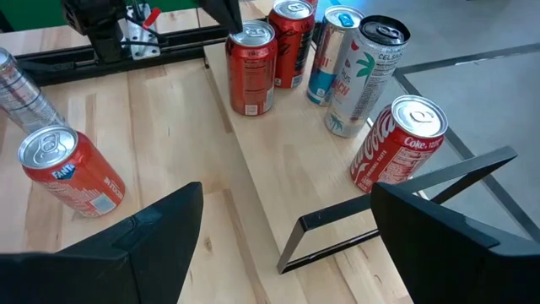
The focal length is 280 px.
### Which one, the red cola can seen at (x=251, y=45) or the blue Red Bull can seen at (x=342, y=18), is not the leftmost of the two? Format: JSON
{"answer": "the blue Red Bull can"}

### In a swap of the blue Red Bull can seen at (x=342, y=18) and the red cola can seen at (x=251, y=45), is the red cola can seen at (x=251, y=45)'s trip across the image toward the left or right? Format: JSON
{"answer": "right"}

